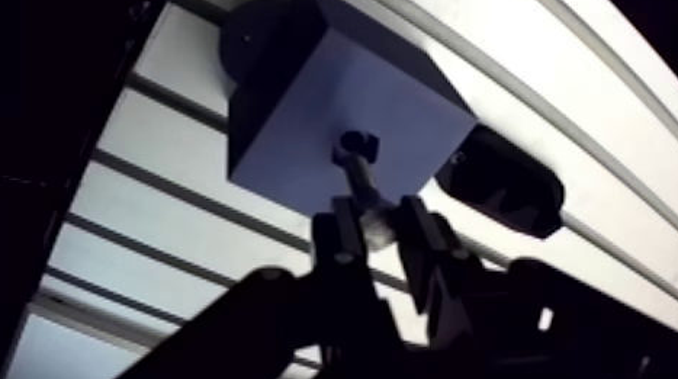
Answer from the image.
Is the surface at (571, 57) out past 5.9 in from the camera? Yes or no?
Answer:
yes
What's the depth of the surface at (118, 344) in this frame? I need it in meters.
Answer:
Approximately 0.355 m.
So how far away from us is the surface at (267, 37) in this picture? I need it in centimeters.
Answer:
Somewhere near 24.6 cm.
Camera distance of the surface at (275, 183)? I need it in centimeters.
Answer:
Around 22.4 cm.
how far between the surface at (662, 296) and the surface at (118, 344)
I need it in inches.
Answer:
18.3 in
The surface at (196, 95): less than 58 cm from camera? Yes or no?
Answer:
yes
